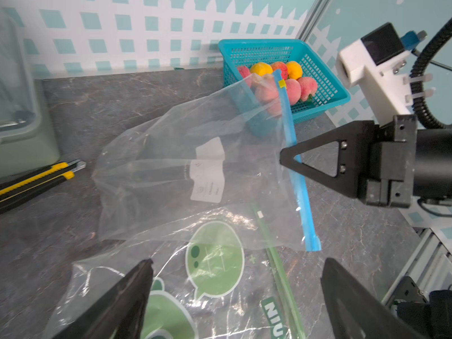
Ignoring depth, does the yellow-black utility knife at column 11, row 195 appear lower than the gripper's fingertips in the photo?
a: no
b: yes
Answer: a
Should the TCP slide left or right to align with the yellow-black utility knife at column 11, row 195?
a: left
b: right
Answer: a
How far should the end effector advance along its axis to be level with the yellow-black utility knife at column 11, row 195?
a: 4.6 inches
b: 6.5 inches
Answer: b
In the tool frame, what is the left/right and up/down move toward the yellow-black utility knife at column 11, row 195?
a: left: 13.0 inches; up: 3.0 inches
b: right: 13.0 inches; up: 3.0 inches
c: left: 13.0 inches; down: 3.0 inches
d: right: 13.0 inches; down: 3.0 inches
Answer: c
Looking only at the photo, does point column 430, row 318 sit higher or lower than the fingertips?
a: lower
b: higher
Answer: a
